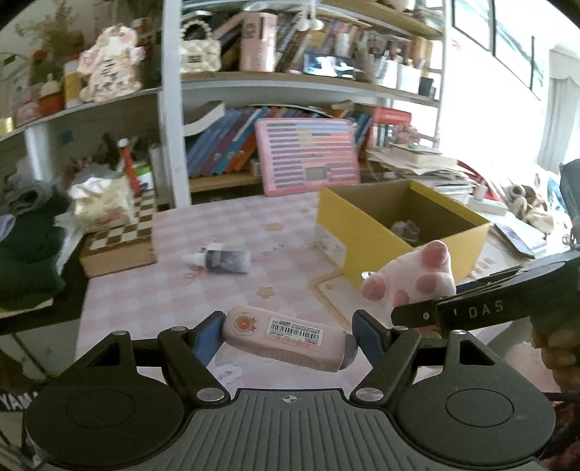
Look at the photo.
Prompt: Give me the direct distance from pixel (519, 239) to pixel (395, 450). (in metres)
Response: It's about 0.809 m.

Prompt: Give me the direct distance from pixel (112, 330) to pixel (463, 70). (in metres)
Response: It's about 1.961 m.

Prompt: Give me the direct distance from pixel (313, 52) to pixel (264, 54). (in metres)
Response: It's about 0.177 m.

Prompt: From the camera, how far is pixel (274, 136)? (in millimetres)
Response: It's about 695 mm away.

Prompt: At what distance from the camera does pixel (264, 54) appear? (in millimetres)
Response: 533 mm.

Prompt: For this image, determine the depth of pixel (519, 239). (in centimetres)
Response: It's 56.1 cm away.

